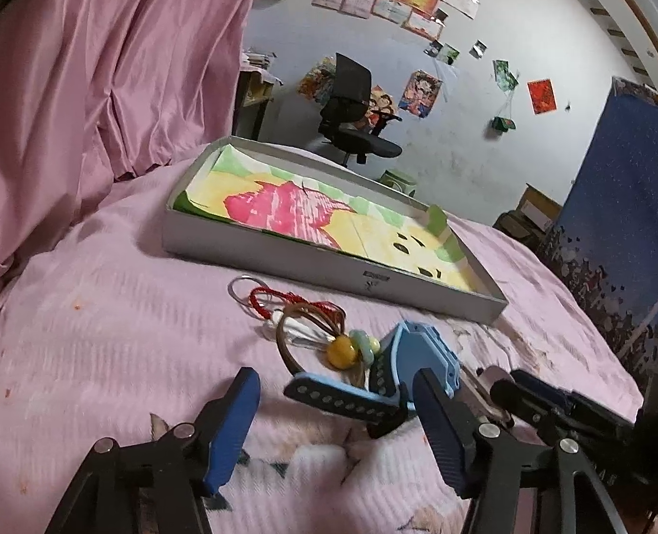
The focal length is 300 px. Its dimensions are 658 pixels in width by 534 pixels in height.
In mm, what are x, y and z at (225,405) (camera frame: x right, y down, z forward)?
(-32, 41, 78)

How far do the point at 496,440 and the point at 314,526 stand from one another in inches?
2.71

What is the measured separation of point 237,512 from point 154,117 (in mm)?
835

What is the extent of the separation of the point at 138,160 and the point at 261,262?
57.1 cm

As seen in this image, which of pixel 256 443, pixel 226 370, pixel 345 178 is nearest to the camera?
pixel 256 443

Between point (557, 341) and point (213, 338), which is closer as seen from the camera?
point (213, 338)

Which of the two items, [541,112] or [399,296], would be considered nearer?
[399,296]

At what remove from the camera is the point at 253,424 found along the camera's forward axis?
0.320 feet

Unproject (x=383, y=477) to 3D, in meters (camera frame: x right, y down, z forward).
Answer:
(0.022, 0.084, 0.095)

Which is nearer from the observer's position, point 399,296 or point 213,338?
point 213,338

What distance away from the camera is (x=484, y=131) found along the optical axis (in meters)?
2.033

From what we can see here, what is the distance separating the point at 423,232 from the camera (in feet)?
1.445

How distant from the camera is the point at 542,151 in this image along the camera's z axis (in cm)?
210.5

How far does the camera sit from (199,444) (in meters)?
0.061

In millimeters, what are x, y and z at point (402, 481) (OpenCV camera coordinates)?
(31, 88, 95)

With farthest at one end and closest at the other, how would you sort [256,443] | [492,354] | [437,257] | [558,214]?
[558,214] → [437,257] → [492,354] → [256,443]

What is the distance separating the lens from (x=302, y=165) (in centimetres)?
41.0

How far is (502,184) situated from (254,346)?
2.830 meters

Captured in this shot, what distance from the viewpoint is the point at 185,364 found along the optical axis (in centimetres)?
11.3

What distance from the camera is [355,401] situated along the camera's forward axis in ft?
0.358

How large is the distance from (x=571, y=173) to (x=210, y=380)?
11.577 feet

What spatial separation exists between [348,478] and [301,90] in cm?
218.1

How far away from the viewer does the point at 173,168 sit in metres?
0.324
